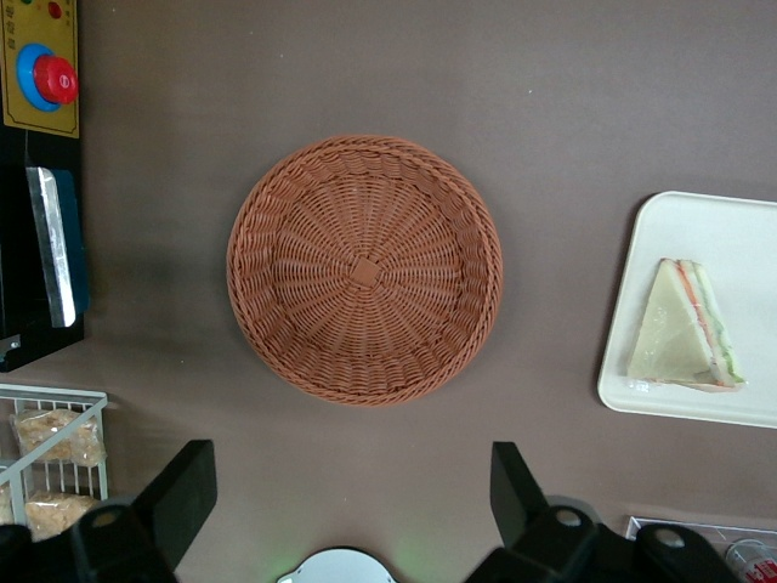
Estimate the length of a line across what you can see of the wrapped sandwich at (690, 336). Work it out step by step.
Physical size ~ 13.9 cm
Edges: (684, 385), (701, 264)
Apparent size = sqrt((701 - 684)**2 + (385 - 264)**2) = 122 px
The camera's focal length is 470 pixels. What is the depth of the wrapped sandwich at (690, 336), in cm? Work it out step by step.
Depth = focal length * physical size / apparent size = 470 * 13.9 / 122 = 53.5 cm
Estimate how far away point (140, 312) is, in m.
0.575
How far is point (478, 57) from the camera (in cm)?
49.1
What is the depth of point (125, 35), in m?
0.497
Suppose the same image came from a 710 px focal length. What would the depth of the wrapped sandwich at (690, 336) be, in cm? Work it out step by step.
Depth = focal length * physical size / apparent size = 710 * 13.9 / 122 = 80.9 cm
